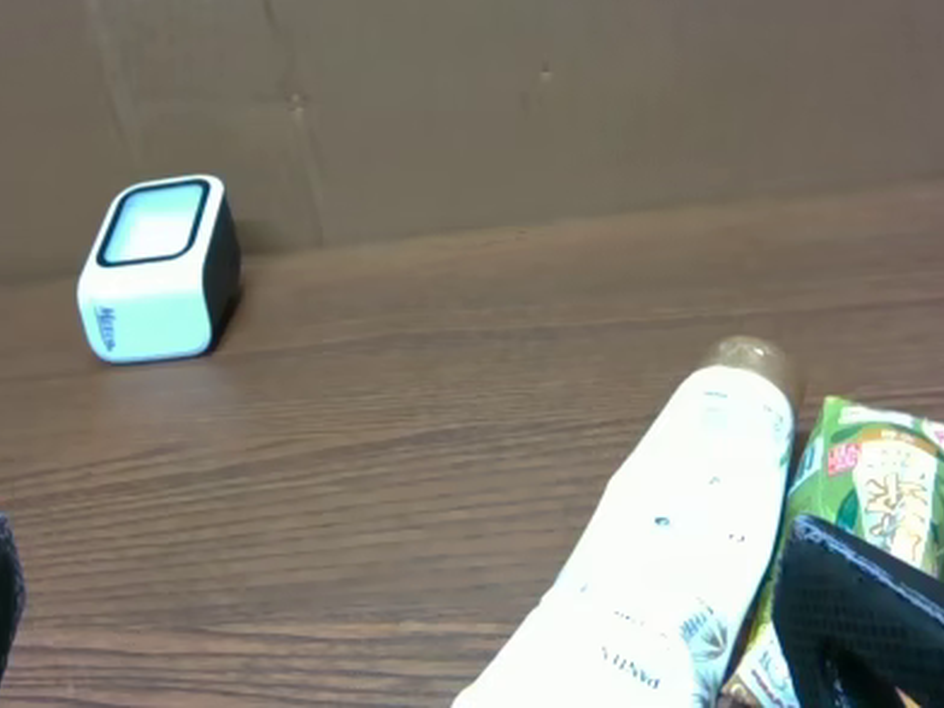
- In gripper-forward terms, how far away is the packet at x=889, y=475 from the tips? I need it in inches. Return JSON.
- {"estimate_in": 5.5}
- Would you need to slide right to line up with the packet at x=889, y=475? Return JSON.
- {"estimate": true}
